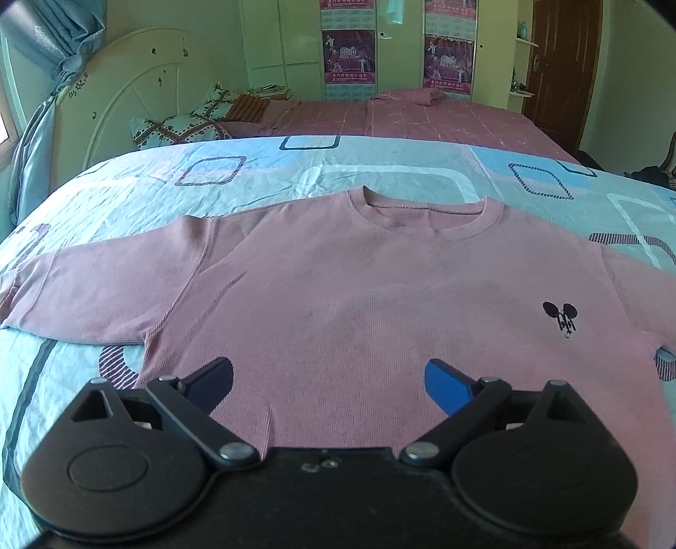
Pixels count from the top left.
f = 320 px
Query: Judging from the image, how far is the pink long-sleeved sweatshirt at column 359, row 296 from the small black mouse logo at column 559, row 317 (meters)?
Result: It comes to 0.200 meters.
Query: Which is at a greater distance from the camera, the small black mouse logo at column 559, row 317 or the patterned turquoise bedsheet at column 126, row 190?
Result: The patterned turquoise bedsheet is the more distant one.
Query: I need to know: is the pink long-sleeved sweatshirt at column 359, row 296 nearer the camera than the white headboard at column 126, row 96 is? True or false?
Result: True
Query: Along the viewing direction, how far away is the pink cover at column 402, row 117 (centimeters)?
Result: The depth is 128.3 centimeters.
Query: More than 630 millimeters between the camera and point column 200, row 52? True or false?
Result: True
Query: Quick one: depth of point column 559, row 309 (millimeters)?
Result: 250 millimeters.
